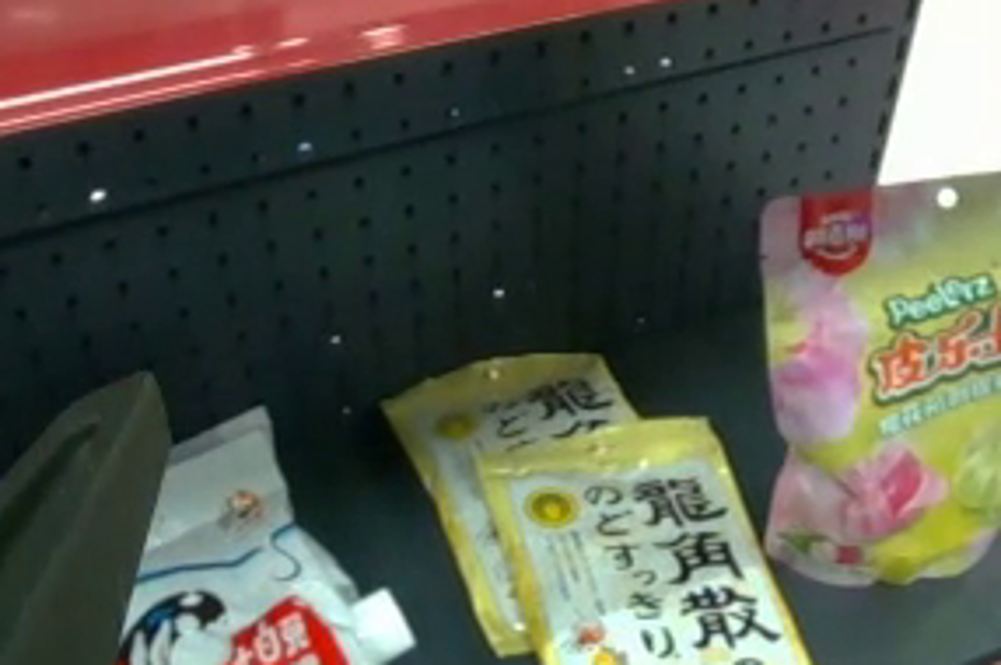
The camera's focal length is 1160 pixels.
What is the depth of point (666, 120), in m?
0.636
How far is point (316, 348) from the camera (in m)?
0.633
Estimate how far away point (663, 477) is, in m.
0.609
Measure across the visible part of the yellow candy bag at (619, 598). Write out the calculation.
Physical size ~ 11.9 cm
Edge pixels: (533, 620), (760, 562)
Size in the image = sqrt((760 - 533)**2 + (620 - 562)**2) = 234 px
